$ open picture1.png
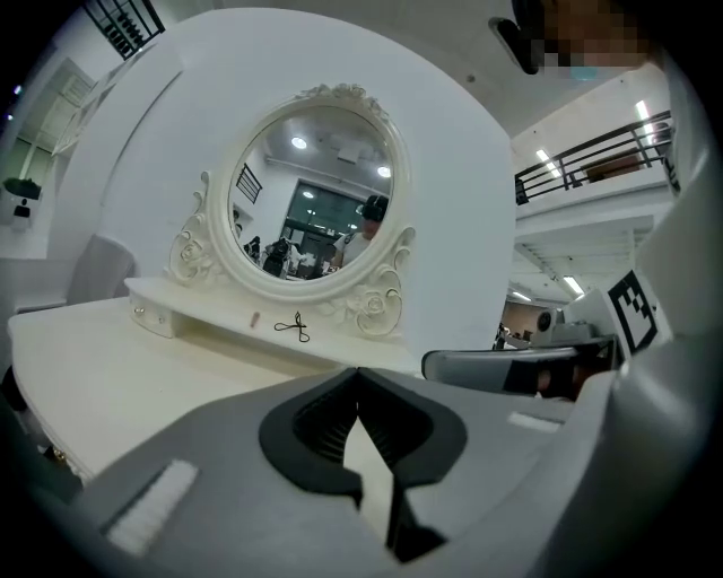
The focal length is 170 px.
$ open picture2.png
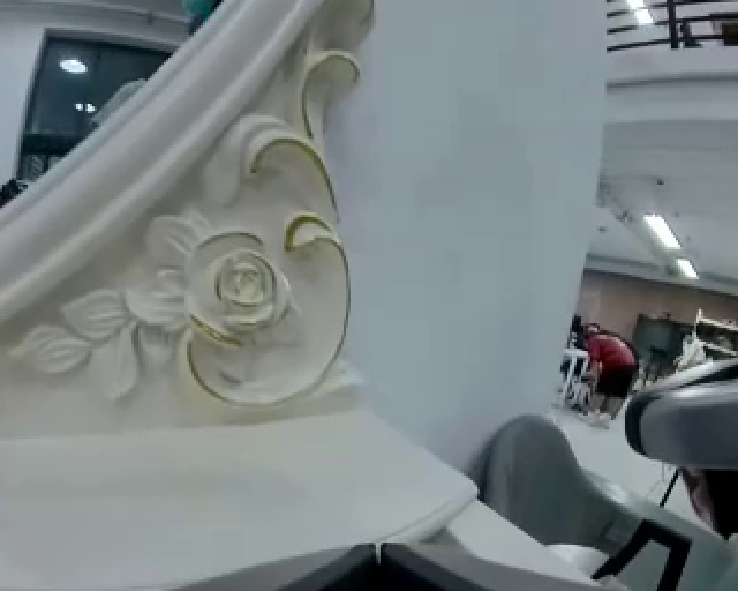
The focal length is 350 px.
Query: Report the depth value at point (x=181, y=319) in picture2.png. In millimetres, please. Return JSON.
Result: {"value_mm": 196}
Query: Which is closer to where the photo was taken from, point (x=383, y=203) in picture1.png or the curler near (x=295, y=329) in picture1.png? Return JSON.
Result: {"value": "curler near (x=295, y=329) in picture1.png"}
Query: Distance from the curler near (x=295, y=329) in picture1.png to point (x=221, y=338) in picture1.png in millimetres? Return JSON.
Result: {"value_mm": 204}
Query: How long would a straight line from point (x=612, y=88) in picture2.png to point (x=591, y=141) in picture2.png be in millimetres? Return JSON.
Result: {"value_mm": 2458}
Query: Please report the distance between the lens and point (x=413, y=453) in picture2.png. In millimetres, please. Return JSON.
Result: {"value_mm": 228}
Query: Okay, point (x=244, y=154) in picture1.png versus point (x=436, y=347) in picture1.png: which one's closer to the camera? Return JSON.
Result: {"value": "point (x=244, y=154) in picture1.png"}
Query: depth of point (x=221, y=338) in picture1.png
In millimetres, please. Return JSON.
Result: {"value_mm": 350}
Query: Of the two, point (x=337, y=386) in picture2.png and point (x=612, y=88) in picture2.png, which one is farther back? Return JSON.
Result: {"value": "point (x=612, y=88) in picture2.png"}
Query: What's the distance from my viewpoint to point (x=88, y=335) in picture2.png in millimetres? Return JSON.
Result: {"value_mm": 171}
